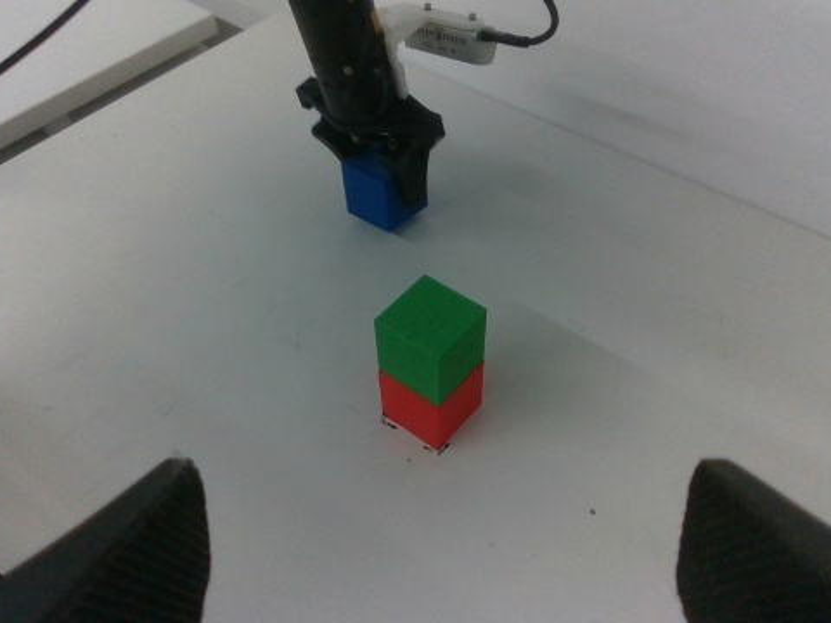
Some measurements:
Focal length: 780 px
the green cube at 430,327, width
6.8 centimeters
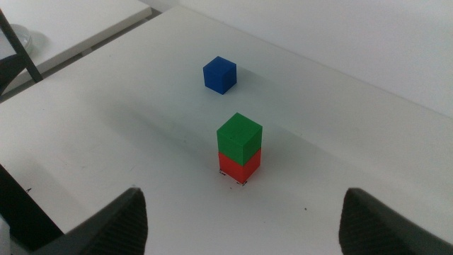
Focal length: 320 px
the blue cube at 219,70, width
7.6 centimeters
